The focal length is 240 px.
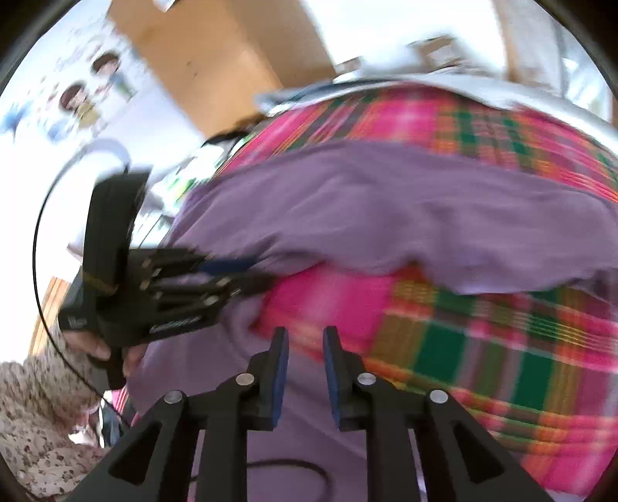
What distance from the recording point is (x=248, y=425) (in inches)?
2.64

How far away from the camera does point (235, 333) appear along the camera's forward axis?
0.640 ft

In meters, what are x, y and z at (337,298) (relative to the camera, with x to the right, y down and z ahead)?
(0.024, 0.021, 0.185)

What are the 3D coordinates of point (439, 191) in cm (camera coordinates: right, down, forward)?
(12.1, -7.3, 18.4)

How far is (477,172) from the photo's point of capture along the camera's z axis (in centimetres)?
18.2

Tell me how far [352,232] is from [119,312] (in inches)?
7.44

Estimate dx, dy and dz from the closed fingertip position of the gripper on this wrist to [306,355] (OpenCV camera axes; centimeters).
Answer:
(-0.2, 2.6, 3.9)

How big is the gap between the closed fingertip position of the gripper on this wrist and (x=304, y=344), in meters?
0.050

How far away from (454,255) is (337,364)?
124 millimetres

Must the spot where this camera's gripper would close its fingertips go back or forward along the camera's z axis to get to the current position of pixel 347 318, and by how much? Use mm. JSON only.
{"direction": "forward", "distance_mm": 43}

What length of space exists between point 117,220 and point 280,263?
0.144m

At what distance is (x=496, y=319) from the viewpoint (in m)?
0.121

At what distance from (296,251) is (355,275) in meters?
0.058

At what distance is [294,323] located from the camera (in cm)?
18.8

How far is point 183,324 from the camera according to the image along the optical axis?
14.0 centimetres

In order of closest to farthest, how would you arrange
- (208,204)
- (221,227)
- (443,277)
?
(443,277), (221,227), (208,204)

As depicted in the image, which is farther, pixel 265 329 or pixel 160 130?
pixel 160 130

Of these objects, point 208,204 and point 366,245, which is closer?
point 366,245

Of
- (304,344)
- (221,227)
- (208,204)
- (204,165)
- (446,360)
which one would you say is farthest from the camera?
(204,165)

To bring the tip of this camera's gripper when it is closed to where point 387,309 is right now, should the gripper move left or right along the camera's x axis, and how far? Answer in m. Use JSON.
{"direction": "right", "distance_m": 0.057}

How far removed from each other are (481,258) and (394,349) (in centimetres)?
9.3

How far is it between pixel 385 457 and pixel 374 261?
147 millimetres

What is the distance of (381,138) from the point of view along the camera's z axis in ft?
0.922

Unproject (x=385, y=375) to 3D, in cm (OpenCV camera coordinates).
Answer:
(5.1, 6.8, 13.9)

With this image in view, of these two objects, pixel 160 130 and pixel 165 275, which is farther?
pixel 160 130

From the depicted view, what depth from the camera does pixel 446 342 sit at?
13.2cm

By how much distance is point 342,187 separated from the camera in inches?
9.36
